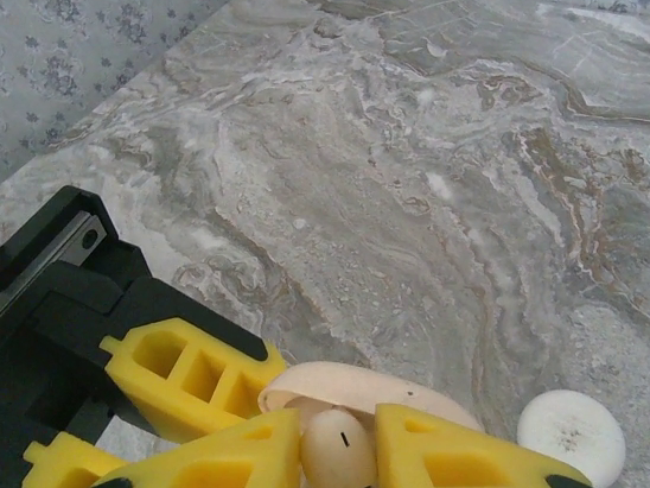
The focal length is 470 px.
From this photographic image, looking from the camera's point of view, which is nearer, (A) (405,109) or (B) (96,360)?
(B) (96,360)

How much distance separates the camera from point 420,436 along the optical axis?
0.075 metres

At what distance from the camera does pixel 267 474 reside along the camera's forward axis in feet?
0.215

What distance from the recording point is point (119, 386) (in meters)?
0.111

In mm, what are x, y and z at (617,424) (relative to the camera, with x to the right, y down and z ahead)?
(145, 90, 223)

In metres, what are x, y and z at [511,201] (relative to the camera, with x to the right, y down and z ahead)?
(0.137, -0.031, 0.336)

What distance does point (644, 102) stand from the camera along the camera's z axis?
356 mm

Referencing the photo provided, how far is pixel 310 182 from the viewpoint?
0.401 metres

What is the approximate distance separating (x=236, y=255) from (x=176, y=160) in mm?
153

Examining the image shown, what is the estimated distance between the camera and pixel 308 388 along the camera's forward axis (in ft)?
0.319

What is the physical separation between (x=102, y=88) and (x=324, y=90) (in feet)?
1.072

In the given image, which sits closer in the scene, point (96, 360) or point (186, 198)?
point (96, 360)

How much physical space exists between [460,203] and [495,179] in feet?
0.110

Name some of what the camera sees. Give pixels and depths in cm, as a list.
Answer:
- white round disc (568, 437): 22.3 cm

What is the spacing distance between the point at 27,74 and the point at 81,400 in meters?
0.559

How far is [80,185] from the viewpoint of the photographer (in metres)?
0.487

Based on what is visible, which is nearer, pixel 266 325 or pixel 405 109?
pixel 266 325

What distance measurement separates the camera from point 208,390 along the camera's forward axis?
0.397 feet
